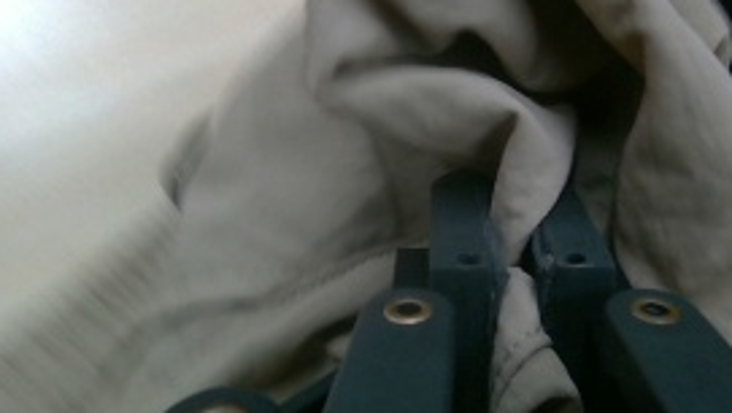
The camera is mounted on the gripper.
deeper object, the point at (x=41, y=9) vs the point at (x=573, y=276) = point at (x=41, y=9)
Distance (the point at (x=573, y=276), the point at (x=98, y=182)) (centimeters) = 18.1
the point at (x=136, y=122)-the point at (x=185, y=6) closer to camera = point at (x=136, y=122)
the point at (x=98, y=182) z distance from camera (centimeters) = 21.4
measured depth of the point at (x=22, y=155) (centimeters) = 21.4
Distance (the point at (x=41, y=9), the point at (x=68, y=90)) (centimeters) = 5.2
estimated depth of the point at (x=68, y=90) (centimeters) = 23.6
